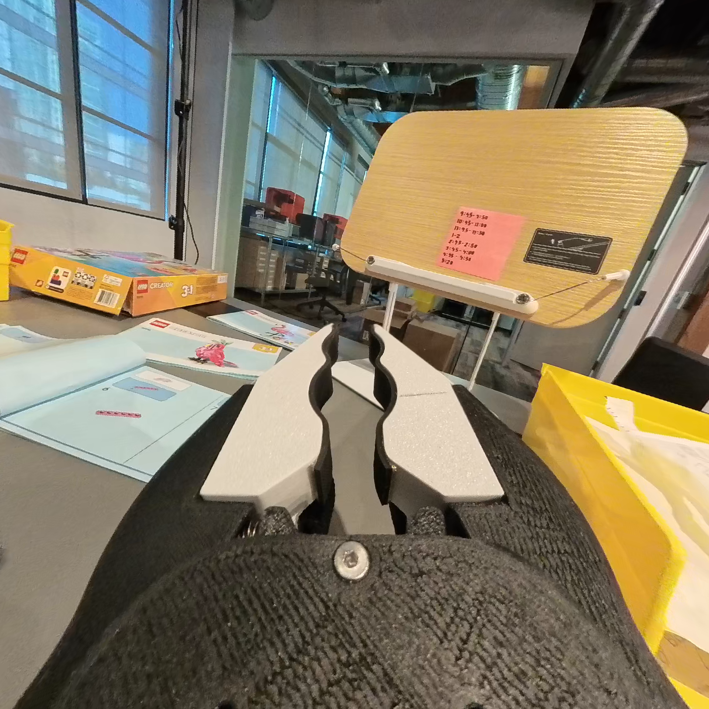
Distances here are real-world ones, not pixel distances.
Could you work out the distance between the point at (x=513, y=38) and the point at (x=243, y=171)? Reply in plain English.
The vector from the point at (x=513, y=38) to the point at (x=243, y=171) has a length of 8.7 ft.
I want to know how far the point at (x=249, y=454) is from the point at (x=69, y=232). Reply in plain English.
The actual distance between the point at (x=249, y=454) and the point at (x=69, y=232) is close to 11.4 ft.
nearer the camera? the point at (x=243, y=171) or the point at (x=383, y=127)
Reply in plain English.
Of the two, the point at (x=243, y=171) and the point at (x=383, y=127), the one nearest the camera is the point at (x=243, y=171).
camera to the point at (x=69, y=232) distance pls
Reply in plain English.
The estimated depth of the point at (x=69, y=232) from the camera is 8.0 ft.
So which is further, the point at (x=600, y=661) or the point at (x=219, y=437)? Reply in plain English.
From the camera's viewpoint, the farther of the point at (x=600, y=661) and the point at (x=219, y=437) is the point at (x=219, y=437).
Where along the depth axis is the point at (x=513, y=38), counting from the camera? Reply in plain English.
The z-distance from the camera to the point at (x=513, y=38) is 6.8 ft.
